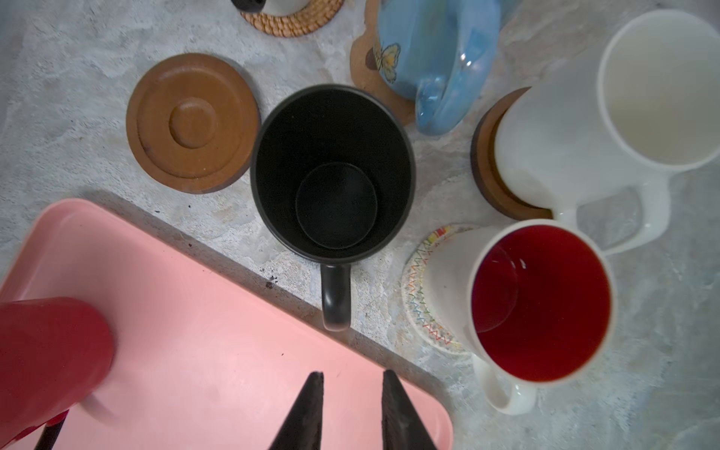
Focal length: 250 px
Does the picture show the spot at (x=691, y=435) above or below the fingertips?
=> below
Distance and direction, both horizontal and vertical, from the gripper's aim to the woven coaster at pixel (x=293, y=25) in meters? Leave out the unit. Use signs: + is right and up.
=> (-0.044, +0.147)
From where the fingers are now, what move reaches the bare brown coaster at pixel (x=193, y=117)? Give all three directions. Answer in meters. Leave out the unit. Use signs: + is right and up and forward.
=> (-0.129, +0.079, +0.180)
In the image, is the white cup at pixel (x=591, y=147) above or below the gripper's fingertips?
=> above
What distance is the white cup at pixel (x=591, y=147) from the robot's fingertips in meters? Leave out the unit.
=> 0.179
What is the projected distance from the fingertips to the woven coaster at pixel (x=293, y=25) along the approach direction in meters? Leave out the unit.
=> 0.220
